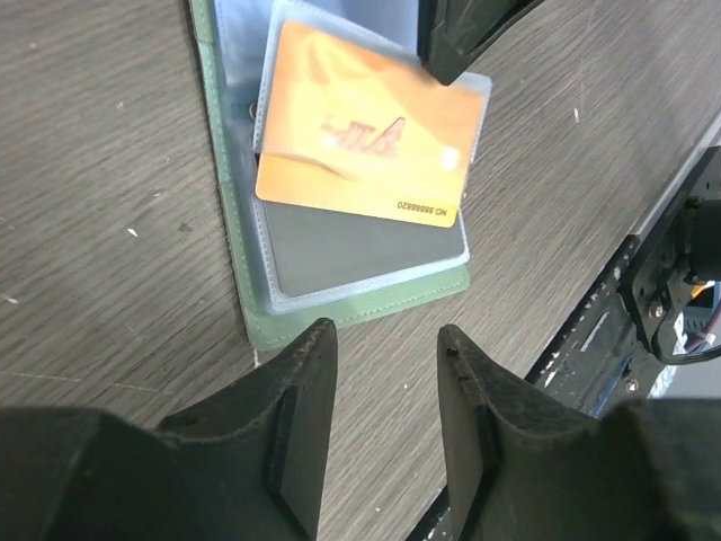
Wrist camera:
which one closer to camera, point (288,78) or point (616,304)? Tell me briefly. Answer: The nearer to the camera, of point (288,78) and point (616,304), is point (288,78).
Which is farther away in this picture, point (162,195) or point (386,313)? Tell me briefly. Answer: Between point (162,195) and point (386,313), the greater distance from the camera belongs to point (386,313).
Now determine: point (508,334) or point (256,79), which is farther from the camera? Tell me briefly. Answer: Between point (508,334) and point (256,79), the one lying at greater depth is point (508,334).
